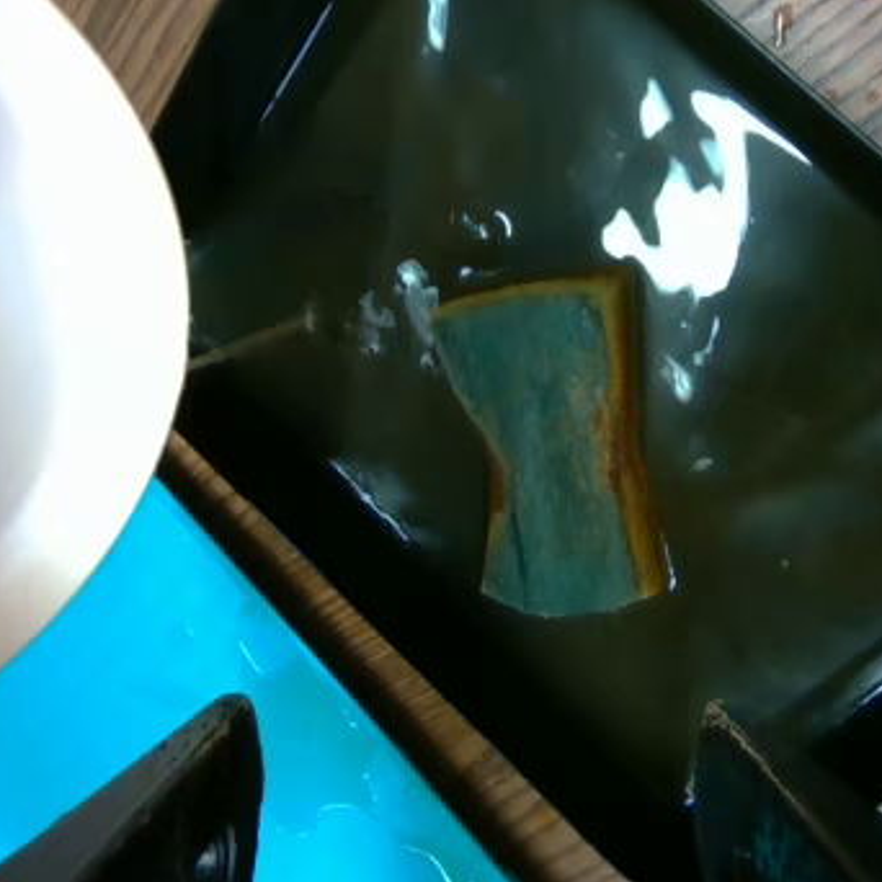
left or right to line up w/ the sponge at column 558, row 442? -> right
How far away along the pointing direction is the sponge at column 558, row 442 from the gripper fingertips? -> about 14.1 centimeters
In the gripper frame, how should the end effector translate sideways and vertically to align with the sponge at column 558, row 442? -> right: 2.2 centimeters, down: 2.8 centimeters
